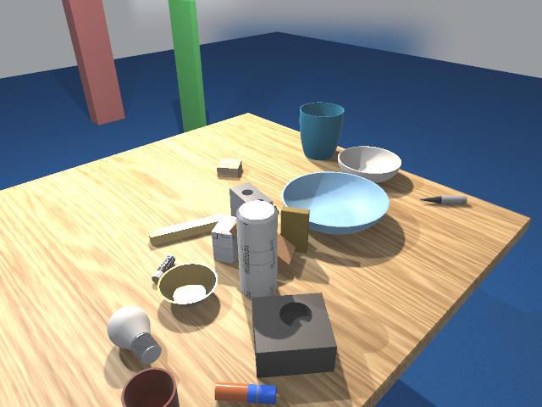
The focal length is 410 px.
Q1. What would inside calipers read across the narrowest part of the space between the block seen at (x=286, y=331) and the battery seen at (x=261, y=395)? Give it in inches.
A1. 0.6

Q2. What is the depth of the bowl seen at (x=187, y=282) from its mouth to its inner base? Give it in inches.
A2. 0.9

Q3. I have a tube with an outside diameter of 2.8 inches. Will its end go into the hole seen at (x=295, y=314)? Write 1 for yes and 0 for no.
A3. 0

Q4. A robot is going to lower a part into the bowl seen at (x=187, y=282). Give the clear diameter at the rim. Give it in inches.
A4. 3.0

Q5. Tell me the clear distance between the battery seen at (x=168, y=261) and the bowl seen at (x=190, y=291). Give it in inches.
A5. 0.7

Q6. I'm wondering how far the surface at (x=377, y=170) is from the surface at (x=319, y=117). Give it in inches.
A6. 6.7

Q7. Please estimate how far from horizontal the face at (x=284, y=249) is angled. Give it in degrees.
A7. 36

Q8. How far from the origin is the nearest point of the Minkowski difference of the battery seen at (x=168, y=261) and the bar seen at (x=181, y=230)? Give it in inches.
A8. 2.0

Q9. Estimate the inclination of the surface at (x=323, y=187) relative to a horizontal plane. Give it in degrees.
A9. 44

